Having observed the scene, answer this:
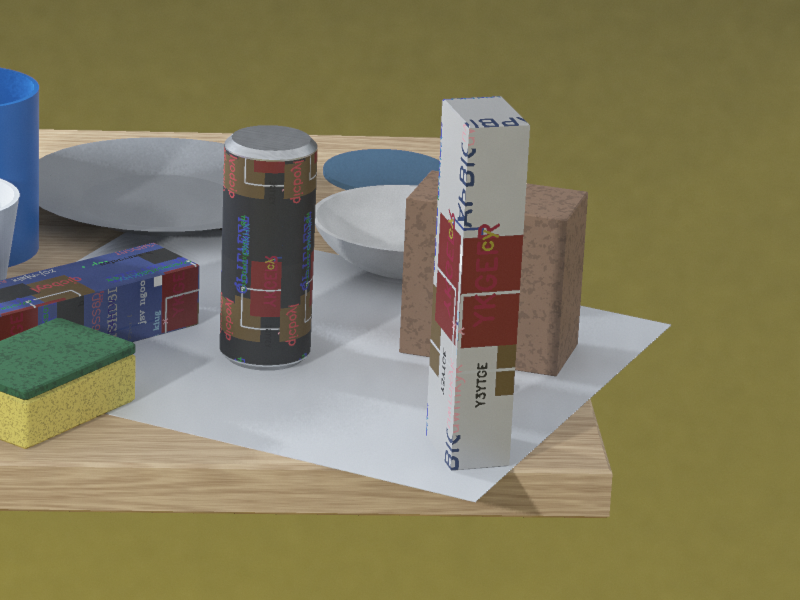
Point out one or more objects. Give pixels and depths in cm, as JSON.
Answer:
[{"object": "sponge", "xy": [61, 380], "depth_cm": 171.8}, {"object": "plate", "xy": [137, 185], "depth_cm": 210.0}]

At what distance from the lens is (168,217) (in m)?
2.045

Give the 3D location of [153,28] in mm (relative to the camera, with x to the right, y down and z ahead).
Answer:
(-365, -402, 4684)

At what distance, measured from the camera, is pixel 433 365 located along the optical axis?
1726 mm

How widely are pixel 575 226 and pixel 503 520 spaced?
1.364 metres

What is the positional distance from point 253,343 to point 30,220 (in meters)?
0.224

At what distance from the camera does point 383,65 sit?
14.969 feet

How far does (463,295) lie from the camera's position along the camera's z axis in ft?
5.482

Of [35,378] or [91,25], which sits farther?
[91,25]

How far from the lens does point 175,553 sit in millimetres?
3064

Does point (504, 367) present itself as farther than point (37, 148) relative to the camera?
No

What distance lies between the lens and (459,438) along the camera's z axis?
170.2 cm

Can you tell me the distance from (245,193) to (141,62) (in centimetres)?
276.9

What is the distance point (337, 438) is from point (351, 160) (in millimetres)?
458

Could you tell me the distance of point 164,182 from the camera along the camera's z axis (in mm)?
2108

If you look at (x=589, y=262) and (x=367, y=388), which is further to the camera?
(x=589, y=262)

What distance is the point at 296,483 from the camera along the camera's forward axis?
171.0 cm

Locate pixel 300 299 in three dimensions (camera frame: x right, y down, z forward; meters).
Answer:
(-0.057, 0.000, 1.816)
